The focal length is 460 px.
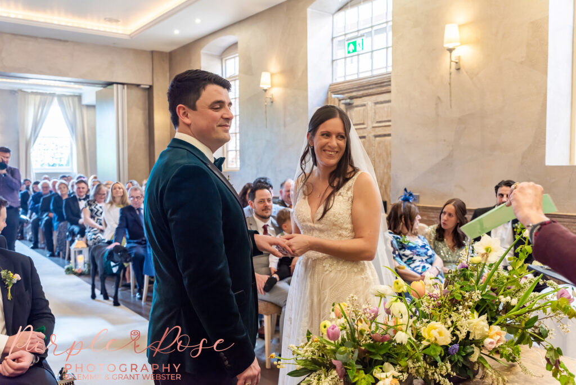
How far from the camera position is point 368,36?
23.5ft

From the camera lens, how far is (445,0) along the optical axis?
18.2 feet

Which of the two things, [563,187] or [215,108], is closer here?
[215,108]

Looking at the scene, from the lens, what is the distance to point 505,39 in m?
5.00

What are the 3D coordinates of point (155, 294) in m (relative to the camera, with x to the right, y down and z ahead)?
(-0.44, 0.34, 1.55)

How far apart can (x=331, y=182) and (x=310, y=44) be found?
19.4ft

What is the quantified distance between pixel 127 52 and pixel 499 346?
11.5 metres

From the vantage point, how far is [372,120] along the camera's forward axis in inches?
279

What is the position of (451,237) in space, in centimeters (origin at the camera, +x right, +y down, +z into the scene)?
(147, 41, 417)

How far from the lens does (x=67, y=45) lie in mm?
10453

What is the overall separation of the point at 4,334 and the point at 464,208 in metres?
3.50

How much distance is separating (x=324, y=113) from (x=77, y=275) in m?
6.12

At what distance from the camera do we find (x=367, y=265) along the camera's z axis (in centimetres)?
221

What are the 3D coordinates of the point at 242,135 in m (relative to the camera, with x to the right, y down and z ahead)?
(-0.91, -1.13, 9.22)

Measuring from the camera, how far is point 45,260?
326 inches

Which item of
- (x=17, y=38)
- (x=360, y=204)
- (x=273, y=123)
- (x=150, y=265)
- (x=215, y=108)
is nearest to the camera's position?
(x=215, y=108)

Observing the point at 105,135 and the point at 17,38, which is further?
the point at 105,135

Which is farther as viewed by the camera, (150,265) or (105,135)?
(105,135)

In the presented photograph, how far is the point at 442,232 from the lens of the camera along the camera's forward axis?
4.22 m

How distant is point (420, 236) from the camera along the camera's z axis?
13.2ft

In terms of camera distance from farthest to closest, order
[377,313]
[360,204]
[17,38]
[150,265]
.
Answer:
1. [17,38]
2. [150,265]
3. [360,204]
4. [377,313]

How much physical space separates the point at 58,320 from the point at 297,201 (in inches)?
142

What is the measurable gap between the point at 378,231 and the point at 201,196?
1.01 meters
